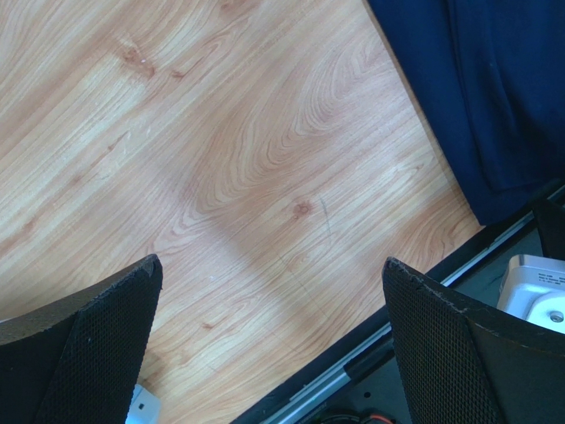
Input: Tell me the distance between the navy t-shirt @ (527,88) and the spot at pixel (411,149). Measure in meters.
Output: Best guess: 0.100 meters.
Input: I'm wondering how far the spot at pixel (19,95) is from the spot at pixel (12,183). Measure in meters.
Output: 0.067 meters or so.
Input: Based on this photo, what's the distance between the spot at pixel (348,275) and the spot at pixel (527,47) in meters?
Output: It's about 0.228 meters.
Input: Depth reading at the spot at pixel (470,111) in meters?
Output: The spot at pixel (470,111) sits about 0.307 meters away.
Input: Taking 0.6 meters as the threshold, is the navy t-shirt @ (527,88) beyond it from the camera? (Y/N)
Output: N
